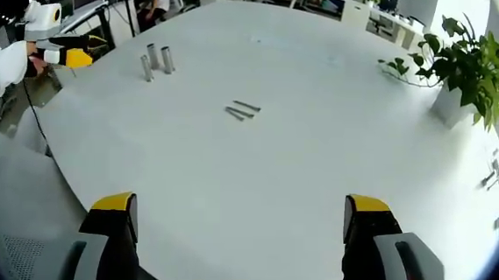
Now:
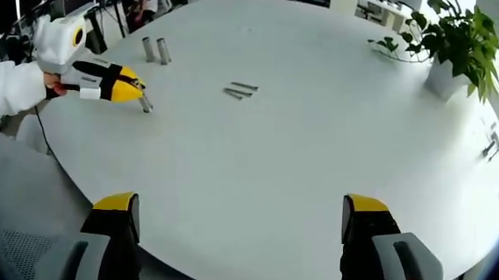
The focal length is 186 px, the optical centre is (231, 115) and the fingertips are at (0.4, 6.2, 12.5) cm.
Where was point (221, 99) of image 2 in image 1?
[222, 118]
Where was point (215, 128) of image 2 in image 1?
[214, 148]
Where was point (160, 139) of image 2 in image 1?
[159, 153]
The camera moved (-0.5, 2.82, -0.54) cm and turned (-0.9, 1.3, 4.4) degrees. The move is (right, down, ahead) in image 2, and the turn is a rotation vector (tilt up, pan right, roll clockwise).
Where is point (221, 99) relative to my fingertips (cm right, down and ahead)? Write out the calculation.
Match in image 1: (222, 118)
Lens distortion: small
With the camera's turn undone = (222, 118) rotated by (0.9, -1.3, -4.4) degrees = (218, 116)
Shift in y = 116 - 99 = 17 px
Pixels from centre = 116 - 115 = 1 px
Depth = (focal length × move down - pixels from centre × move ahead) / shift = (186 × 2.82 - 1 × (-0.54)) / 17 = (524.52 - (-0.54)) / 17 = 525.06 / 17 = 30.9 cm
Right of the camera = (x - centre x) × depth / focal length = (221 - 231) × 30.9 / 186 = -1.7 cm
Down from the camera = (y - centre y) × depth / focal length = (99 - 115) × 30.9 / 186 = -2.7 cm
From the fingertips = (right, down, depth) - fingertips = (-1.7, -2.7, 30.9) - (0.4, 6.2, 12.5) = (-2.1, -8.9, 18.4) cm
Is that point where the fingertips would close? no
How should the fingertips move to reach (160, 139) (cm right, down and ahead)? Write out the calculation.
Match in image 1: (159, 153)
Lens distortion: too large to triangulate
Depth ≈ 26.5 cm
Right of the camera ≈ -10.6 cm
Down from the camera ≈ 3.7 cm
From the fingertips = (right, down, depth) - fingertips = (-10.6, 3.7, 26.5) - (0.4, 6.2, 12.5) = (-11.0, -2.5, 14.0) cm
Is that point where the fingertips would close? no
